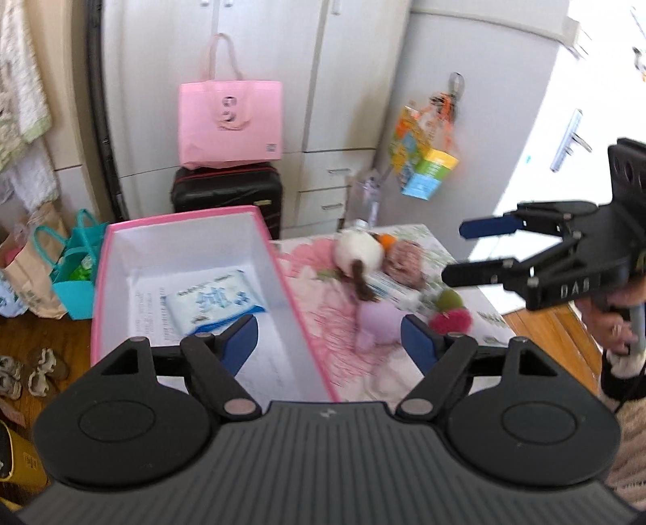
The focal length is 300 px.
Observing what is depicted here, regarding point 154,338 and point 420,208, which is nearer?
point 154,338

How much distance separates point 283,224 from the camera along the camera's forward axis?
1.341m

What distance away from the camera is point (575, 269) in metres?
0.125

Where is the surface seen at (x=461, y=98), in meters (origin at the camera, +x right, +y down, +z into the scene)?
(0.426, -0.475, 0.796)

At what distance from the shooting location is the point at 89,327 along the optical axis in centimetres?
91.0

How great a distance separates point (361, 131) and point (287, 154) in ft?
1.080

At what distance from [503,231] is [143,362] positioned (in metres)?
0.270

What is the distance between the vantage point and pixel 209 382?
68 mm

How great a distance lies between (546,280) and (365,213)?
1.204 metres

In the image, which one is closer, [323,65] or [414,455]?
[414,455]

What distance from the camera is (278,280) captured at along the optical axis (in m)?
0.322

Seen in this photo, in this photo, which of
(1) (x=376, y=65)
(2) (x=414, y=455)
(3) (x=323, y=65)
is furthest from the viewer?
(1) (x=376, y=65)

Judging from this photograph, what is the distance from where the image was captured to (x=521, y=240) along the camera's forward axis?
2.940 feet

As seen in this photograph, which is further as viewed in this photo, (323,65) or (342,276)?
(323,65)

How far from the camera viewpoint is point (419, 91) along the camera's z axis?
965mm

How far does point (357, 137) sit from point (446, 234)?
546mm

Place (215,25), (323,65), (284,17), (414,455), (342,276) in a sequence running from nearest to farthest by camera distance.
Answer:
(414,455) < (342,276) < (215,25) < (284,17) < (323,65)

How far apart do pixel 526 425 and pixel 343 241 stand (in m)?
0.417

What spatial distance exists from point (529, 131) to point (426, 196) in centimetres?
42.5

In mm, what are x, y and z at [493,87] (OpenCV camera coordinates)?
(478, -461, 670)

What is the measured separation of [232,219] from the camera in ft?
1.270

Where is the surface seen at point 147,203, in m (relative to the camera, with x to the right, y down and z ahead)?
(-0.652, -0.168, 0.960)

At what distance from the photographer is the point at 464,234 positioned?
0.253 meters
